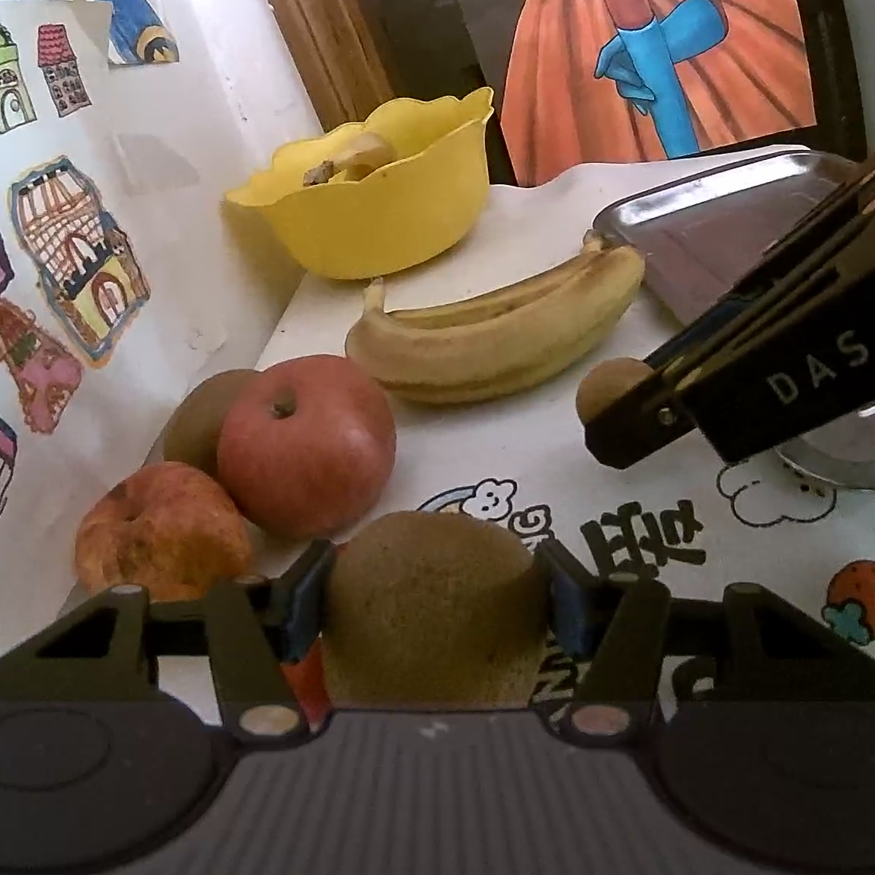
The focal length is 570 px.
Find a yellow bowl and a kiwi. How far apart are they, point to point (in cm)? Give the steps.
Yellow bowl: pixel (383, 222), depth ≈ 36.5 cm
Kiwi: pixel (433, 601), depth ≈ 11.4 cm
Offset across the image ≈ 17.5 cm
Depth offset = 36.5 − 11.4 = 25.1 cm
Distance = √(offset across the image² + depth offset²) = √(17.5² + 25.1²) = 30.6 cm
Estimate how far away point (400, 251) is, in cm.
39.2
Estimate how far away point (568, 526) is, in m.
0.18
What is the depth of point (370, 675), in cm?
11.1
